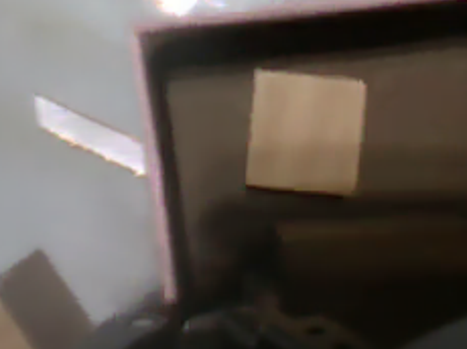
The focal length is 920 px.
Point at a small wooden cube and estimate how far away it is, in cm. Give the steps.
Position in the image: (307, 106)
Endpoints: (301, 191), (311, 76)
Apparent span = √((311 - 301)² + (191 - 76)²) = 115 px
Physical span ≈ 3.0 cm
Distance = focal length · physical span / apparent span = 920 · 3.0 / 115 = 24.0 cm
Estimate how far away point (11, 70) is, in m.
0.268
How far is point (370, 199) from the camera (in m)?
0.268
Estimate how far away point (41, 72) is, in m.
0.268
